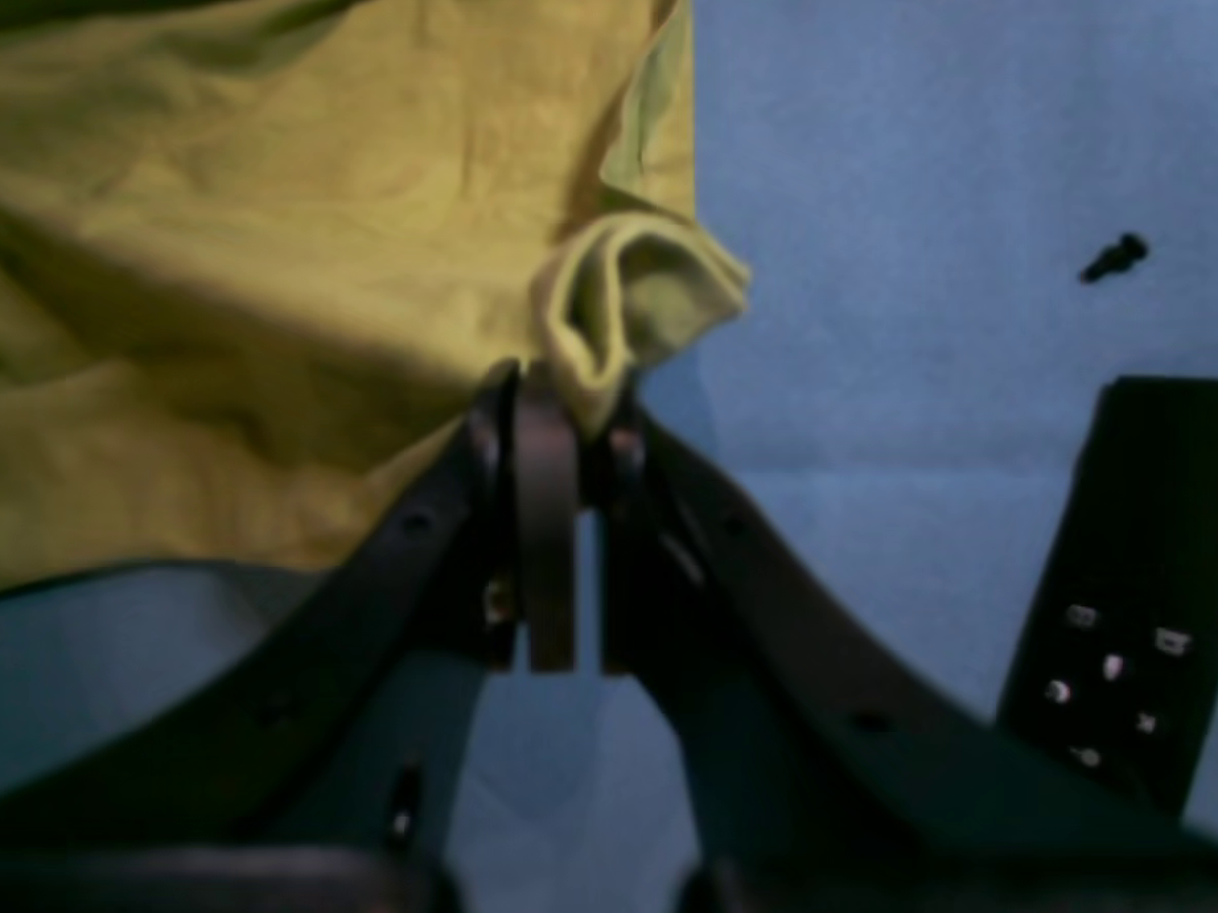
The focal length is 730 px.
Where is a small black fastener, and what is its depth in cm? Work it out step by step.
Pixel: (1128, 250)
Endpoints: (1083, 281), (1141, 240)
Apparent size = sqrt((1141 - 1083)^2 + (281 - 240)^2) = 71 px
Real size ≈ 2.1 cm
Distance = focal length * real size / apparent size = 730 * 2.1 / 71 = 21.6 cm
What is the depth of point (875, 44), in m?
0.246
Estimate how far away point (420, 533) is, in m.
0.078
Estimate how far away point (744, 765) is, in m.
0.068
